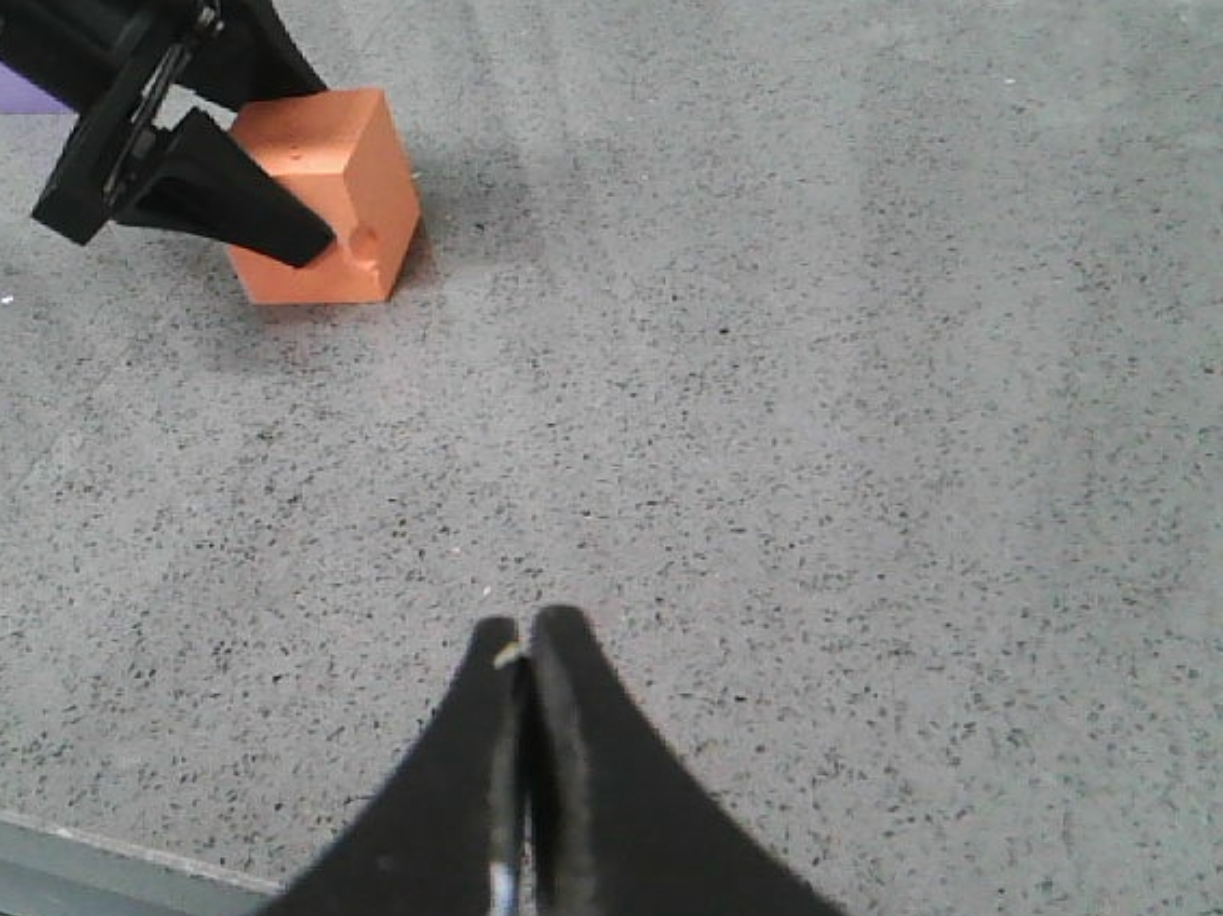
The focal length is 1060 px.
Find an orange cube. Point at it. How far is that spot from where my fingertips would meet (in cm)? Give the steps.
Where the fingertips would meet: pixel (552, 694), depth ≈ 11.7 cm
Orange cube: pixel (333, 178), depth ≈ 38.5 cm
Ahead = object depth - fingertip depth = 38.5 - 11.7 = 26.8 cm
Right of the fingertips ≈ -7.2 cm
Down from the fingertips ≈ -11.3 cm
Total distance = √(ahead² + right² + down²) = √(26.8² + (-7.2)² + (-11.3)²) = 30.0 cm
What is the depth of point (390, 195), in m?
0.42
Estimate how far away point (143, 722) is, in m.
0.31
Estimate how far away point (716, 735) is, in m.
0.27
